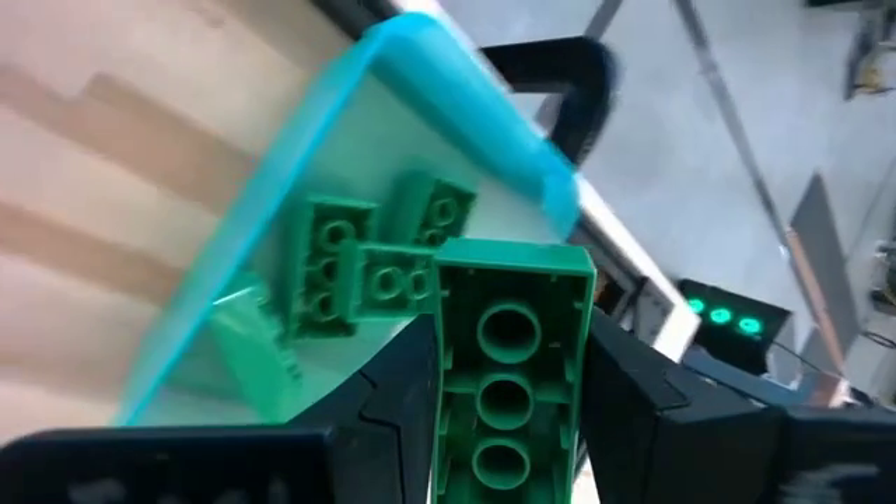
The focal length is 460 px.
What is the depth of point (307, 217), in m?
0.185
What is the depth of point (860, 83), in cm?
284.2
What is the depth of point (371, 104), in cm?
21.2
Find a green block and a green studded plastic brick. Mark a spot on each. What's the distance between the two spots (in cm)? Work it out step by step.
Green block: pixel (434, 202), depth ≈ 22.0 cm
Green studded plastic brick: pixel (384, 291), depth ≈ 19.5 cm
Offset in the image plane ≈ 4.6 cm
Depth offset = 22.0 − 19.5 = 2.5 cm
Straight-line distance = √(offset in the image plane² + depth offset²) = √(4.6² + 2.5²) = 5.2 cm
